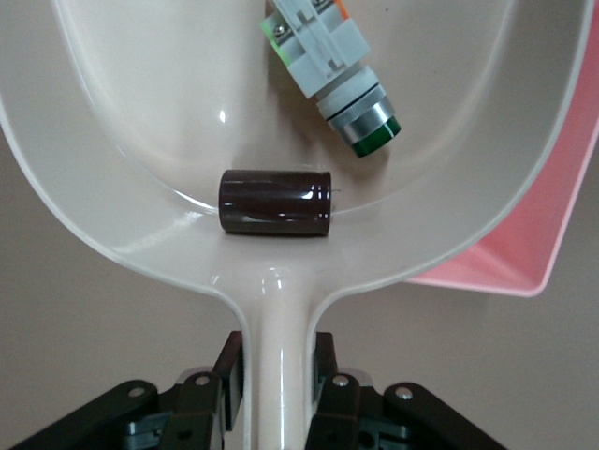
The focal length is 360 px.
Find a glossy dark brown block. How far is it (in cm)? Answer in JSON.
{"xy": [276, 201], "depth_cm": 16.0}
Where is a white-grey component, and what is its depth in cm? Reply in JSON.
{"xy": [328, 56], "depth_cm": 15.3}
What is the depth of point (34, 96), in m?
0.14
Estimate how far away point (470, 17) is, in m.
0.15
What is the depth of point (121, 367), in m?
0.42
